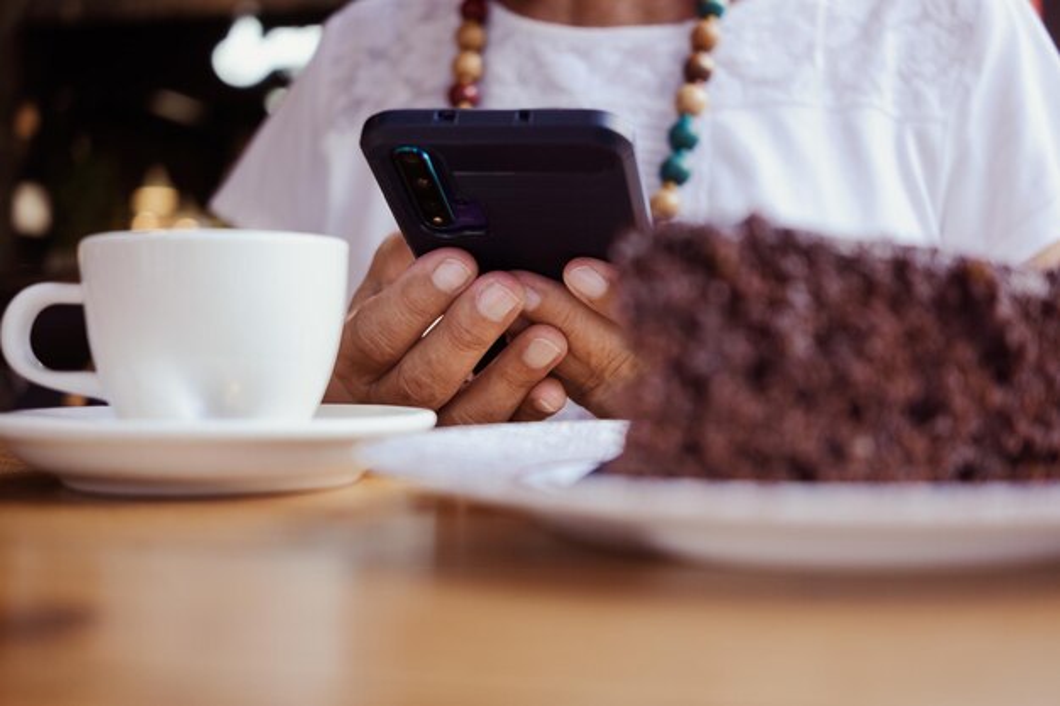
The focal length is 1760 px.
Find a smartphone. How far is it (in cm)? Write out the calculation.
Position in the image: (507, 182)
Edge pixels: (368, 161), (645, 198)
Apparent span = sqrt((645 - 368)^2 + (198 - 161)^2) = 279 px
True span: about 8.5 cm
Distance = focal length * true span / apparent span = 1760 * 8.5 / 279 = 53.6 cm
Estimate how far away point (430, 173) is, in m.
0.537
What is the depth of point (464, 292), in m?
0.558
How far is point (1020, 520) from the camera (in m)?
0.336
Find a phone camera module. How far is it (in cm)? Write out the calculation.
Position in the image: (424, 187)
Edge pixels: (403, 148), (444, 227)
Apparent span = sqrt((444 - 403)^2 + (227 - 148)^2) = 89 px
True span: about 2.8 cm
Distance = focal length * true span / apparent span = 1760 * 2.8 / 89 = 55.4 cm
